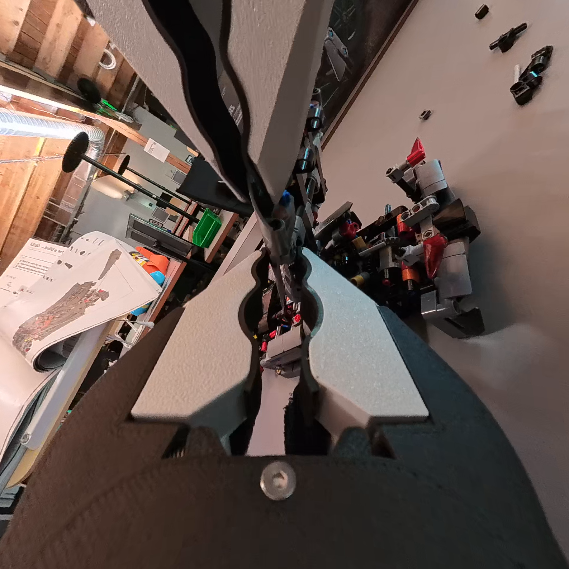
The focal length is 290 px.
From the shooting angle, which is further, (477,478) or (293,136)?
(293,136)

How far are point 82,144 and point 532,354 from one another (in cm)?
345.8

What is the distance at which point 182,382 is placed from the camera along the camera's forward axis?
70 mm

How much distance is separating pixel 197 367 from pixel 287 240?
64 millimetres

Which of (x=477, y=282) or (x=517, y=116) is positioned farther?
(x=517, y=116)

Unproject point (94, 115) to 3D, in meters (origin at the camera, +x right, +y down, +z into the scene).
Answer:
(-2.866, -2.550, 4.250)

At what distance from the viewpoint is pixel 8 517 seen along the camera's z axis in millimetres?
1084

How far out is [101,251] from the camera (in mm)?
568

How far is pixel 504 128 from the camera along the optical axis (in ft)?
0.64

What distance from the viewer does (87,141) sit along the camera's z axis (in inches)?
105.12

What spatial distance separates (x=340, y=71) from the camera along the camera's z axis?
1.473ft

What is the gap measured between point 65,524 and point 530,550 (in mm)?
72

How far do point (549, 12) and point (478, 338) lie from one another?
24.6 cm

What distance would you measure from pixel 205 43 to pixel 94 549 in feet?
0.37

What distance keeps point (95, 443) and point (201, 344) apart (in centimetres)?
3.1

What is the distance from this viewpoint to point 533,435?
4.72 inches

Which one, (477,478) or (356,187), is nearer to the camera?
(477,478)

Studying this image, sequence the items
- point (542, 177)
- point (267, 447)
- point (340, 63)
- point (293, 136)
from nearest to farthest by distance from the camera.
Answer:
point (293, 136) < point (542, 177) < point (267, 447) < point (340, 63)

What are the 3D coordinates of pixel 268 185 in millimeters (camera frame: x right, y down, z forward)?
(-6, -35, 99)

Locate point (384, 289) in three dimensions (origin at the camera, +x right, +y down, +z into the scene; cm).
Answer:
(6.3, 0.2, 18.3)

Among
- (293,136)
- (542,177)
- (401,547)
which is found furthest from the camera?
(542,177)

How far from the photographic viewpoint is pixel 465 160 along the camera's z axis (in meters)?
0.21

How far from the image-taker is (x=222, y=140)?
92 millimetres
